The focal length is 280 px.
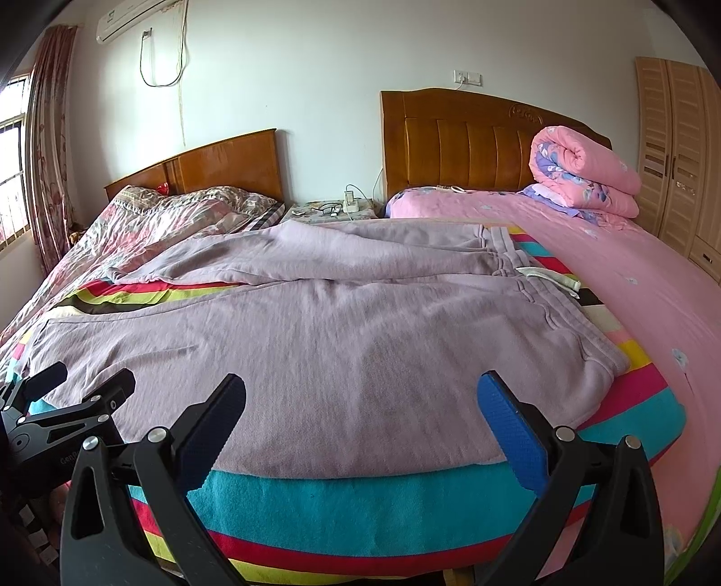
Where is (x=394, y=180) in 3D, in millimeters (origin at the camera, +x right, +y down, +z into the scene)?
(172, -635, 1408)

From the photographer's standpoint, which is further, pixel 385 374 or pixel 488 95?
pixel 488 95

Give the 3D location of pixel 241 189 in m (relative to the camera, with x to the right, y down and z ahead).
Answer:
(-0.714, -0.642, 1.444)

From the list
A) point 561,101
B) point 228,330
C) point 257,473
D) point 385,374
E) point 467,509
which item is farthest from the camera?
point 561,101

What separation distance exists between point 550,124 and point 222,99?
2.049 meters

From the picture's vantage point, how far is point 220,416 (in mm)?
82

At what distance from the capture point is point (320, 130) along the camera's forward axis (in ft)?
4.496

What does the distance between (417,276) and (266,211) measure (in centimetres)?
128.0

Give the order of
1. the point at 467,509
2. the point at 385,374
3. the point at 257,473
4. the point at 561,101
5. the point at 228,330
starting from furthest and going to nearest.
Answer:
the point at 561,101 > the point at 228,330 > the point at 385,374 > the point at 257,473 > the point at 467,509

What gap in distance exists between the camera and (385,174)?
1.424 meters

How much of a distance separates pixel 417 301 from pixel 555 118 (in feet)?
6.198

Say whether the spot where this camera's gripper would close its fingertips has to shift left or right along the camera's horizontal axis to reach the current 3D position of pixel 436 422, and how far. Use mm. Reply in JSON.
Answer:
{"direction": "right", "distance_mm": 54}

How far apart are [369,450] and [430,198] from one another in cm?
116.1

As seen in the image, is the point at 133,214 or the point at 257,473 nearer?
the point at 257,473

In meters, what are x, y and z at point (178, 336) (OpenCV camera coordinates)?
(-0.225, 0.047, 0.285)

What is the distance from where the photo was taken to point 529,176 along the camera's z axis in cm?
132.8

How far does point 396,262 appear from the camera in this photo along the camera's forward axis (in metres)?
0.352

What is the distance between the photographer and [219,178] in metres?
1.434

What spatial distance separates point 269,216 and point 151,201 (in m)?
0.867

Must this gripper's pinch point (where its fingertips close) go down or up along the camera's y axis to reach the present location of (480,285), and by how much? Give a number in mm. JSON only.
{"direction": "up", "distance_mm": 52}

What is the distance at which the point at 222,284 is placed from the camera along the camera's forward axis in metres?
0.382

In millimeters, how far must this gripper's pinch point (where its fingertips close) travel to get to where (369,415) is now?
86

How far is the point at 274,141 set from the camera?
1.360 m

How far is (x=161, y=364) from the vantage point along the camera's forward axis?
0.247 metres

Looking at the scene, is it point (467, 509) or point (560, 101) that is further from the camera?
point (560, 101)

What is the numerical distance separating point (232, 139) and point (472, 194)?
1.383 m

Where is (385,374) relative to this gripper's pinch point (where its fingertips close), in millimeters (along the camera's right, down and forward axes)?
(19, 28, 101)
